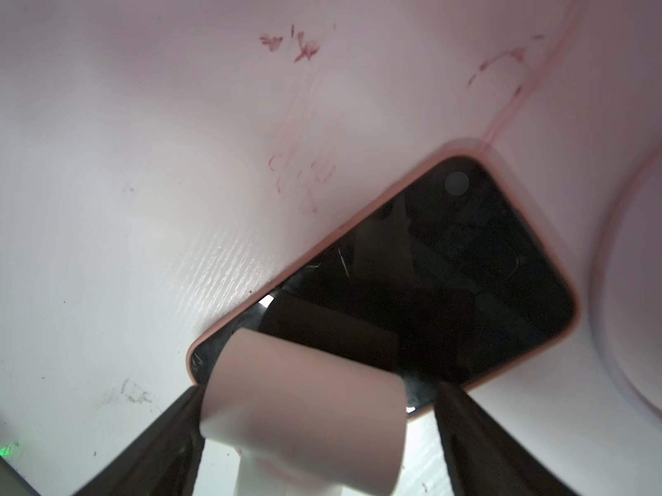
To get my fingers lined up with the phone, which way and how far do I move sideways?
a) 1.7 inches to the right
b) 1.7 inches to the left
a
Please tell me how far I should go up or down in the gripper frame to center on the phone.
a) 0.9 inches up
b) 0.9 inches down
a
What's the along-axis gap between the gripper tips and the phone?
a) 1.0 inches
b) 3.5 inches
c) 0.5 inches
d) 1.9 inches
a
